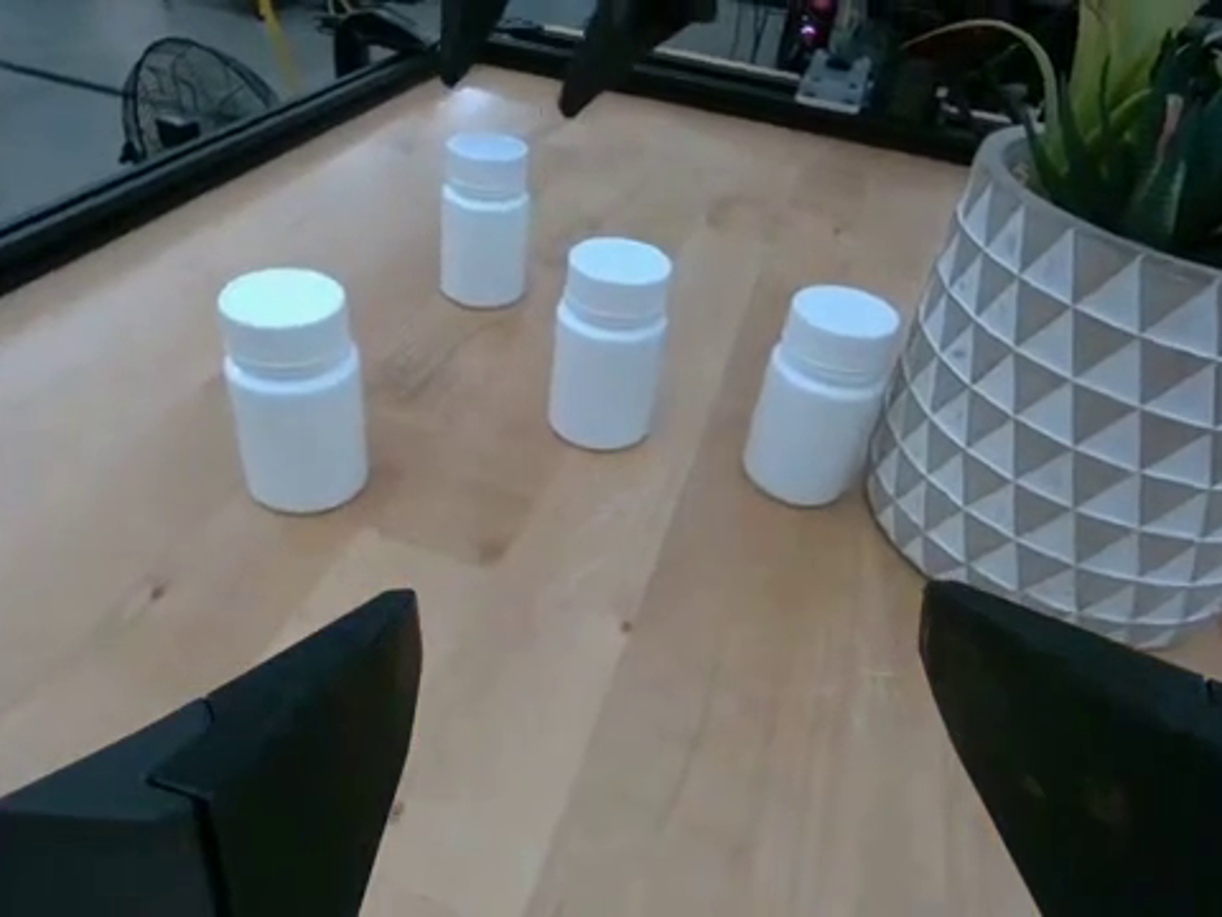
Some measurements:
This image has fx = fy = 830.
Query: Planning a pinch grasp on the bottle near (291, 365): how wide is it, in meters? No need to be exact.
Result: 0.04
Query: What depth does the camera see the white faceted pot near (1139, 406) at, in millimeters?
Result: 209
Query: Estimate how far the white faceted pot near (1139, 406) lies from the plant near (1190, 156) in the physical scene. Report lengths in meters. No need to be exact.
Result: 0.06
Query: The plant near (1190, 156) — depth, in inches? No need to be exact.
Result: 7
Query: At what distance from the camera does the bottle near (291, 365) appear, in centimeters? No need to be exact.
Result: 24
